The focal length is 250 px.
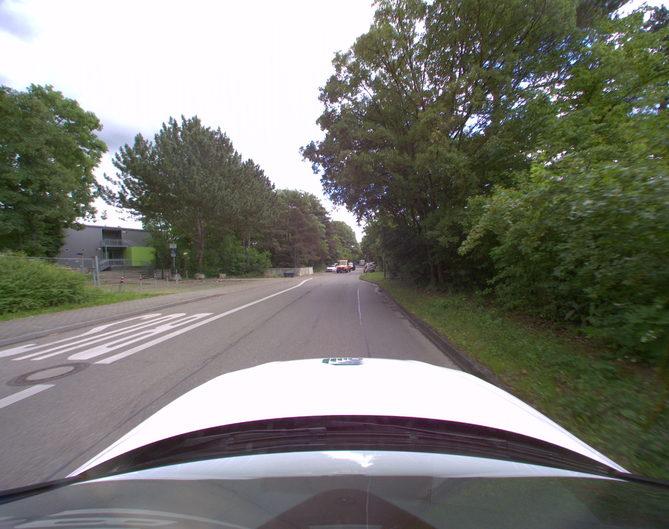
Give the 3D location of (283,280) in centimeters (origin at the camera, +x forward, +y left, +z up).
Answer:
(2531, 560, -171)

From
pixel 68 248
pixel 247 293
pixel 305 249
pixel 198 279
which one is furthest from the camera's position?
pixel 68 248

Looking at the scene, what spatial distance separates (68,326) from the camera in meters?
6.17

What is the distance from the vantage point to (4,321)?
683cm

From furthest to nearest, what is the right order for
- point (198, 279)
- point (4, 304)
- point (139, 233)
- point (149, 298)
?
1. point (139, 233)
2. point (198, 279)
3. point (149, 298)
4. point (4, 304)

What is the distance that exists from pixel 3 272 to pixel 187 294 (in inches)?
238

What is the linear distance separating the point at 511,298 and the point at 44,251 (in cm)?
3170

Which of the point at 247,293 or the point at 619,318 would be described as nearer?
the point at 619,318

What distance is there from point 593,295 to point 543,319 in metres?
1.04

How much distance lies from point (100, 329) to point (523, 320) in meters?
9.60

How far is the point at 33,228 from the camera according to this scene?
66.0ft

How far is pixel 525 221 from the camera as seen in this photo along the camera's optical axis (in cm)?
328

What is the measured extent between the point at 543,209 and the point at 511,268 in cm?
204

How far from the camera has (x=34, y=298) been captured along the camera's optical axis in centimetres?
817

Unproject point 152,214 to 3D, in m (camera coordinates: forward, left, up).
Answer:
(21.83, 16.24, 4.18)

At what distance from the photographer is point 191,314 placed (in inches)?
314

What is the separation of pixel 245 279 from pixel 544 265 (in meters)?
23.9

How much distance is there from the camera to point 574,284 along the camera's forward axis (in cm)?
343

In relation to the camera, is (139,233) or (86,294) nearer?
(86,294)

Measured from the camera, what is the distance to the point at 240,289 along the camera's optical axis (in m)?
16.0

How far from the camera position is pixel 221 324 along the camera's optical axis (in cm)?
657

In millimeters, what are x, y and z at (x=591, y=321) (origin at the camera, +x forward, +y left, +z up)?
(2959, -2984, -689)

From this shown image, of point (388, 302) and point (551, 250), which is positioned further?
point (388, 302)
